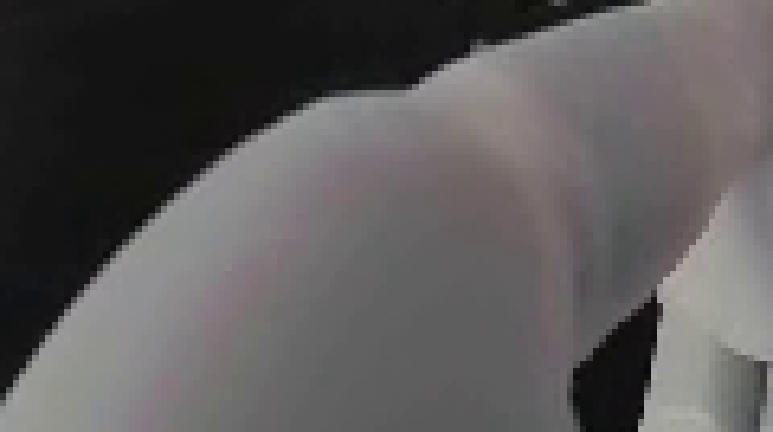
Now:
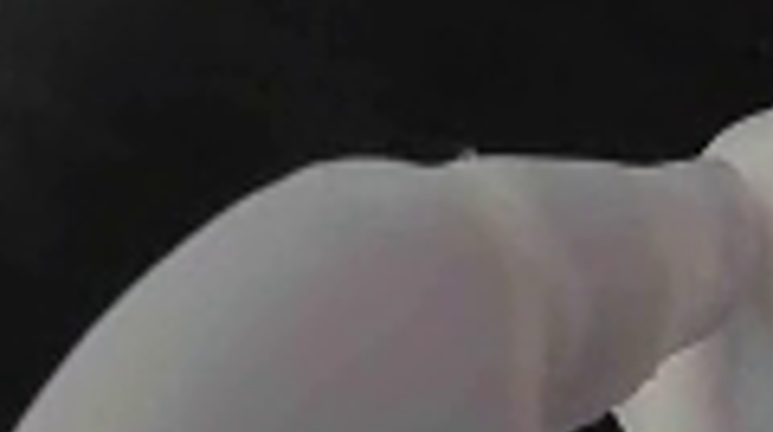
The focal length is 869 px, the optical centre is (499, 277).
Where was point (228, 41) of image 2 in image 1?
[93, 122]
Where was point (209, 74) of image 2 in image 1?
[82, 161]
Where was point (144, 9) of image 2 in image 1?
[6, 125]
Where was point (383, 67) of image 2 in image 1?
[247, 85]
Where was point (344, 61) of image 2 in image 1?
[208, 94]
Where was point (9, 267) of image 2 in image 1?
out of view
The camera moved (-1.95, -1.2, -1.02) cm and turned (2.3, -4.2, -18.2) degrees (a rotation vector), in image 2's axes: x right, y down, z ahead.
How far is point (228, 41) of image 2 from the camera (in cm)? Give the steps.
In image 1: (93, 122)
Lens distortion: too large to triangulate
Depth ≈ 105.5 cm
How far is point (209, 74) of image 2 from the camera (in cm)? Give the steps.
In image 1: (82, 161)
Lens distortion: too large to triangulate
Depth ≈ 102.3 cm
